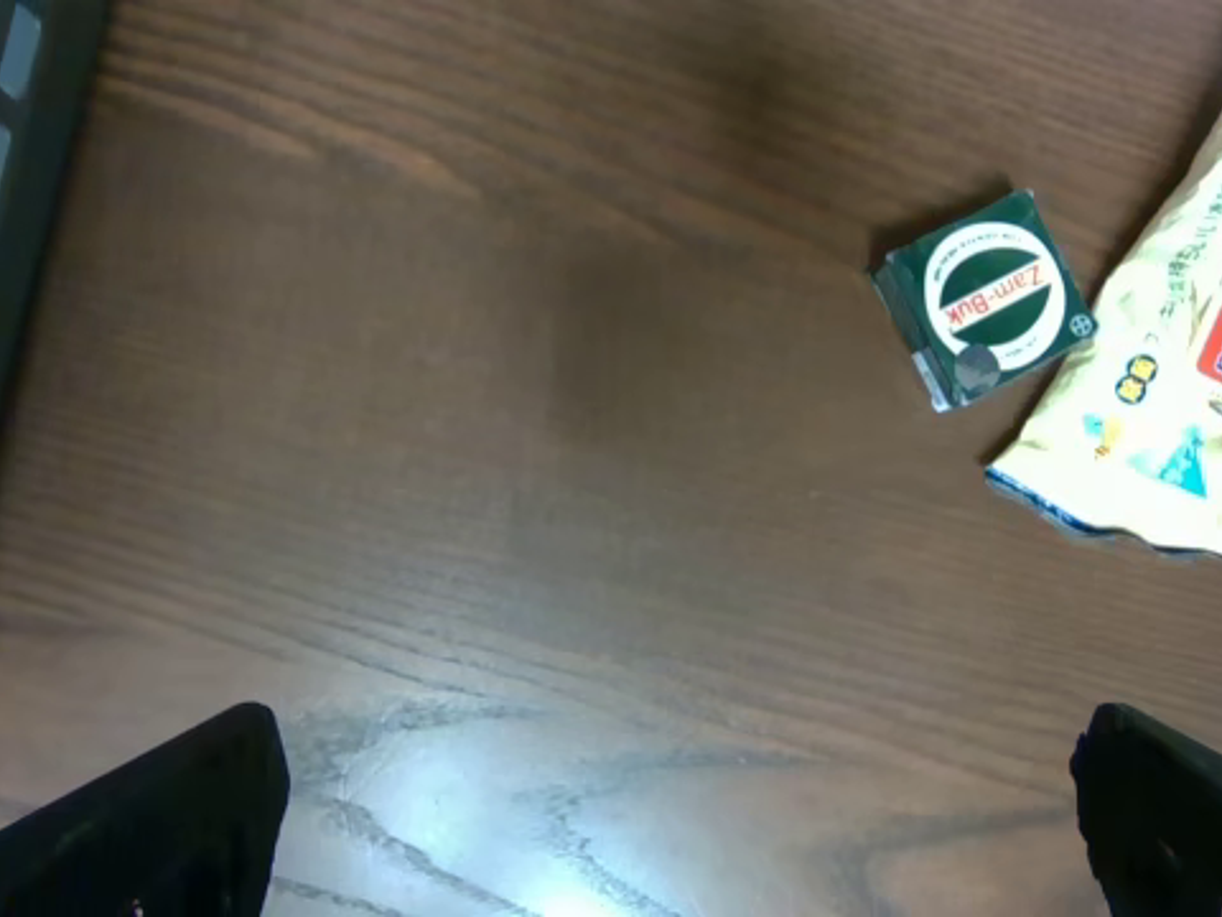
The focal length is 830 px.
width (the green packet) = 7cm
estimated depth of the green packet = 31cm
